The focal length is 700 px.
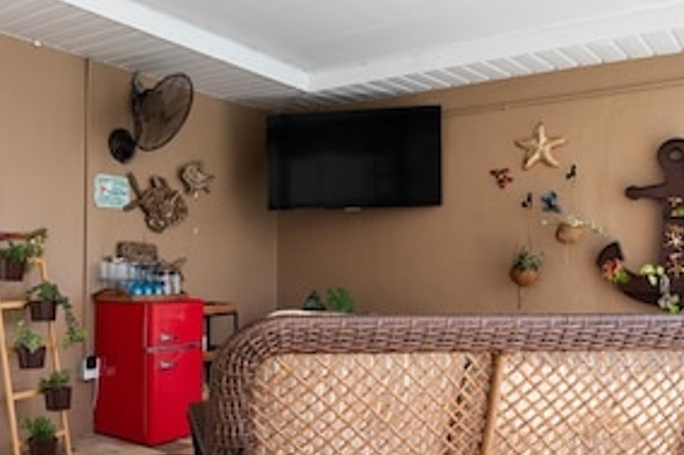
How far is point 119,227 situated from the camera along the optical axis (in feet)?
14.9

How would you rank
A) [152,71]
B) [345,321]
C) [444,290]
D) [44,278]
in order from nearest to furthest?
[345,321], [44,278], [152,71], [444,290]

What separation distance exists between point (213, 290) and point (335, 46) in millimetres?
2054

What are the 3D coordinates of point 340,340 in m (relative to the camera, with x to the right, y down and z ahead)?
(-0.02, 0.29, 1.82)

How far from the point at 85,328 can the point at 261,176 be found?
2.25 metres

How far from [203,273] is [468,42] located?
246 centimetres

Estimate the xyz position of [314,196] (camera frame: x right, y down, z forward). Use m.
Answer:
(-0.25, -0.24, 5.50)

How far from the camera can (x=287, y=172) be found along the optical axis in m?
5.57

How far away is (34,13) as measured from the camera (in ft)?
11.3

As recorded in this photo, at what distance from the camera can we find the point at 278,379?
6.06 ft

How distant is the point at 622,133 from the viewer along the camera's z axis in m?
4.98

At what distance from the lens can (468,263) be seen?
17.6 feet

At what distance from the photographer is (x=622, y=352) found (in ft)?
6.78

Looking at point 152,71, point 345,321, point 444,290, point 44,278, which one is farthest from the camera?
point 444,290

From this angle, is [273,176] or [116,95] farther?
[273,176]

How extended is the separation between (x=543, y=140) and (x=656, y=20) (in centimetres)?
100

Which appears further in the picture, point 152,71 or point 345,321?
point 152,71

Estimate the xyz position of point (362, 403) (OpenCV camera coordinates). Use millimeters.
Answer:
(41, 476, 1930)

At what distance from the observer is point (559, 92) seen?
5.15 meters

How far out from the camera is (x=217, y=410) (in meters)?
1.78

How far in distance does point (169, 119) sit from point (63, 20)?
1014mm

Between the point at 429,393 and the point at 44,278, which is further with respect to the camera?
the point at 44,278

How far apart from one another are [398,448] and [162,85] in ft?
10.1
